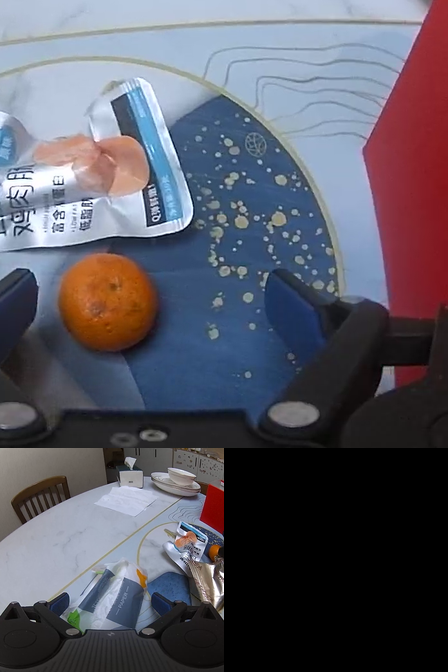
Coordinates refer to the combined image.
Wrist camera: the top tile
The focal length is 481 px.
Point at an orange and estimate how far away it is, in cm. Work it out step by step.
Position in the image: (108, 302)
Edge pixels: (58, 302), (159, 302)
Apparent span = 159 - 58 = 101 px
Actual span ≈ 3.7 cm
Distance from the camera = focal length × actual span / apparent span = 481 × 3.7 / 101 = 17.6 cm
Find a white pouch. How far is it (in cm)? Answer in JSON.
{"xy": [75, 176], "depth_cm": 20.6}
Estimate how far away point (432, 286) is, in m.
0.146
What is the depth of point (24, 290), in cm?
12.8
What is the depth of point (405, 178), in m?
0.172
